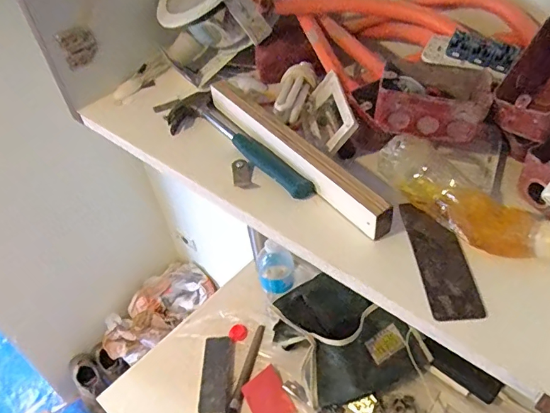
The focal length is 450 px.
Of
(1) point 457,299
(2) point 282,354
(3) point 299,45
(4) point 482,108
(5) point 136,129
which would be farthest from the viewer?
(2) point 282,354

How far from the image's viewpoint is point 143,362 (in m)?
1.021

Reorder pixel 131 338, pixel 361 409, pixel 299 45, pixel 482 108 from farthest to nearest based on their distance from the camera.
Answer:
pixel 131 338 → pixel 361 409 → pixel 299 45 → pixel 482 108

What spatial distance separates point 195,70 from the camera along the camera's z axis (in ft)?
2.260

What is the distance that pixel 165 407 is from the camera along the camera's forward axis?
3.094 feet

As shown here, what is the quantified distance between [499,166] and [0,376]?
234.5 cm

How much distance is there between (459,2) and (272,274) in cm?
69.0

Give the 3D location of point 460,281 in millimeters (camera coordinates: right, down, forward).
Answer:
(159, 64, 389)

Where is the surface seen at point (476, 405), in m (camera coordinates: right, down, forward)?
(0.400, 0.395, 0.900)

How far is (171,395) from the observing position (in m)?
0.963

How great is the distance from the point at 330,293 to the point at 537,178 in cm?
55.4

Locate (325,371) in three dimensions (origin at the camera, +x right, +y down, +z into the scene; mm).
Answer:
(99, 324, 895)

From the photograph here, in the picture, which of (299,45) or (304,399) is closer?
(299,45)

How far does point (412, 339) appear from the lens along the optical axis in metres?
0.922

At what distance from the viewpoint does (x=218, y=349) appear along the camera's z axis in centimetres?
102.8

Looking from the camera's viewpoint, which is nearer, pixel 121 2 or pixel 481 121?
pixel 481 121

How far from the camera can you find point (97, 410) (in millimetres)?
1843

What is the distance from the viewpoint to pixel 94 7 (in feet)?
2.466

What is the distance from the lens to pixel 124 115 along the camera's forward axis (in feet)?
2.272

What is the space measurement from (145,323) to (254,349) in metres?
0.950

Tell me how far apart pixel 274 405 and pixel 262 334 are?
0.164 m

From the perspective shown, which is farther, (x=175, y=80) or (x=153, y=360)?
(x=153, y=360)

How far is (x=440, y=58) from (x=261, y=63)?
250 mm
